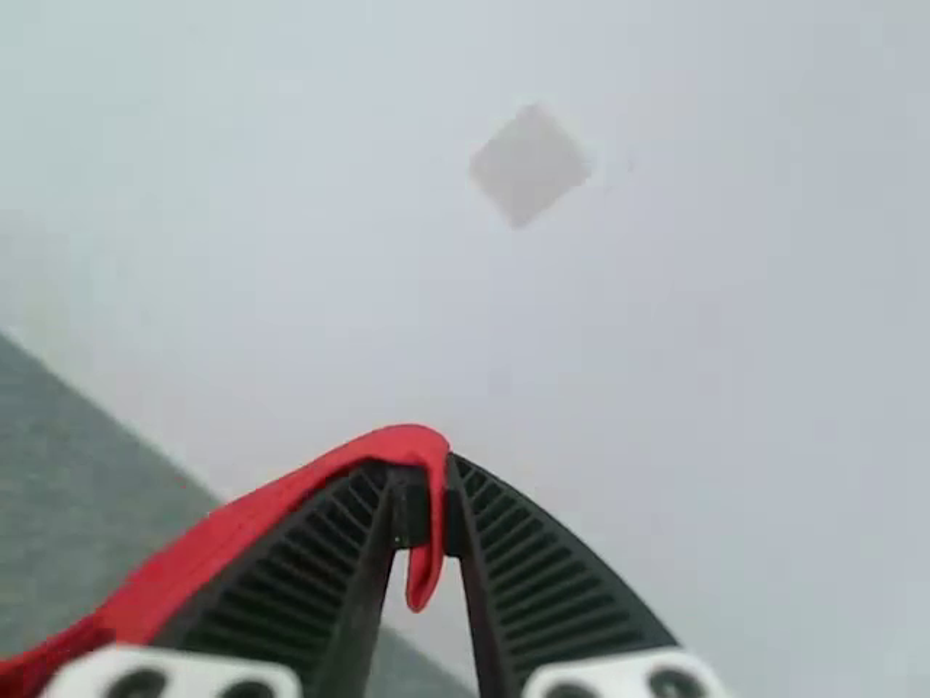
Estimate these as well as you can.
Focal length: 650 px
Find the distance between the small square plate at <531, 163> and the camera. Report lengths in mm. Approx. 430 mm.
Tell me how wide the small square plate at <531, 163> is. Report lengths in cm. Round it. Approx. 6 cm.
